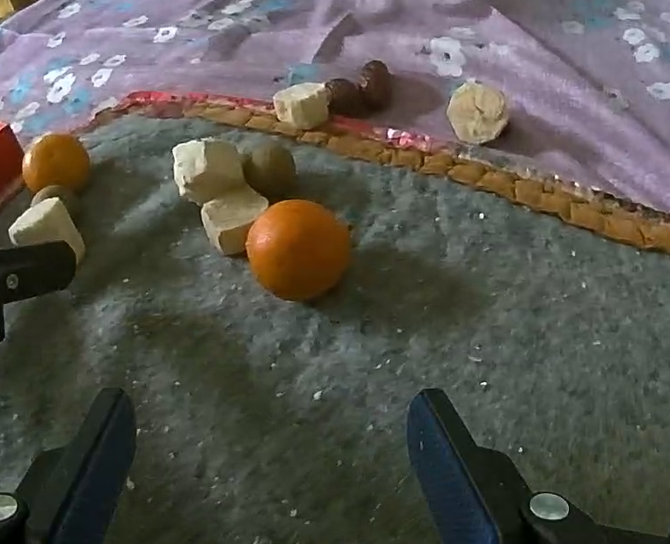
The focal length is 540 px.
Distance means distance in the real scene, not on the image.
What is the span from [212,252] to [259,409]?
0.236 feet

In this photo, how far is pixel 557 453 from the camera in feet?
0.48

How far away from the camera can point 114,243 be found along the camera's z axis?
0.704ft

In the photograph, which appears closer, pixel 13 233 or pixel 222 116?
pixel 13 233

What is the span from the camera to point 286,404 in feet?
0.54

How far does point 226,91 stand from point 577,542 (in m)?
0.28

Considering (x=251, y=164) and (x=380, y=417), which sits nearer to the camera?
(x=380, y=417)

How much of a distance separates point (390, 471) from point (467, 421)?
0.03 meters

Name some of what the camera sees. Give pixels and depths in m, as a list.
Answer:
- orange (299, 250): 0.170 m

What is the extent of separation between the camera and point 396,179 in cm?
22.1

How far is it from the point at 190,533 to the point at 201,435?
0.03m

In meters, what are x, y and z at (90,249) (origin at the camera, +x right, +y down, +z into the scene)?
(-0.104, -0.010, 0.215)

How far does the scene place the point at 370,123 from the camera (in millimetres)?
244

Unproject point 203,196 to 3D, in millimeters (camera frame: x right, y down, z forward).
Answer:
(-51, -30, 208)

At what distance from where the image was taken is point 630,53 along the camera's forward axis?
0.29 metres

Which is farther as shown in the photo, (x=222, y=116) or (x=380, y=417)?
(x=222, y=116)

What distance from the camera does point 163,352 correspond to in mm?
181

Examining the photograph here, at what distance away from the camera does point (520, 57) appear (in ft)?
0.83
